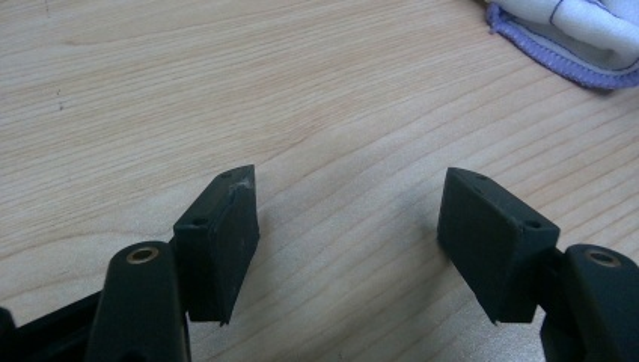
Compute the depth of the point at (192, 23) in camera coordinates. Give it in mm. Return JSON.
Answer: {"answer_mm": 155}
Compute the norm of the vector from the point at (579, 148) to the point at (192, 23). Give it in mm. Return JSON.
Answer: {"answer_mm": 173}
What distance separates the point at (85, 183) from the camera? Give it in mm. Return JSON.
Answer: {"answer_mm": 113}
How much is the distance from the point at (68, 168) to the point at (175, 101)? Give it in mm. Return JSON.
Answer: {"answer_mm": 45}
Please verify whether the lens is less than 200 millimeters from the point at (451, 162). Return JSON.
Answer: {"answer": true}
distance from camera to the point at (68, 168)? Give it in mm. Return JSON.
Answer: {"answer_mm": 116}
the point at (579, 148) further than 50 millimeters from cam
Return JSON.
Answer: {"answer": true}
I need to know: is the point at (249, 160) over 200 millimeters from the camera? Return JSON.
Answer: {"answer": false}
